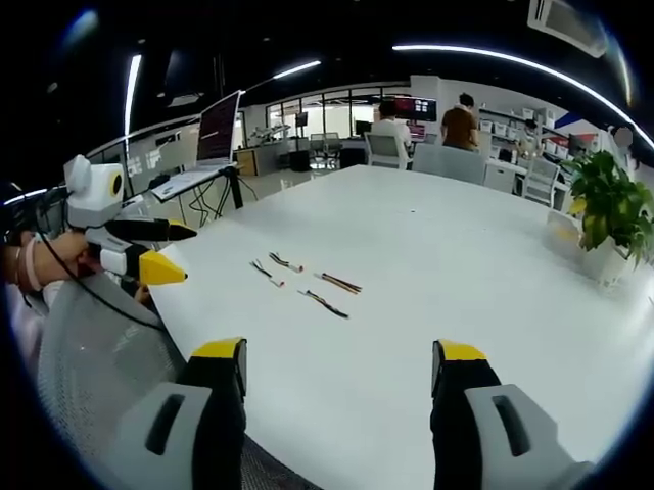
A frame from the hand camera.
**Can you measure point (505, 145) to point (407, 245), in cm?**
Best guess: 518.5 cm.

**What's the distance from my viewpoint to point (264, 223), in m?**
It's about 0.556 m away.

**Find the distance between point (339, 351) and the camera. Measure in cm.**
Roughly 23.2 cm from the viewpoint.

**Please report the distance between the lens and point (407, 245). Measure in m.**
Point (407, 245) sits about 0.428 m away.

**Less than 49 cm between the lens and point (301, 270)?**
Yes

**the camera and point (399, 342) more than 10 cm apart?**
Yes

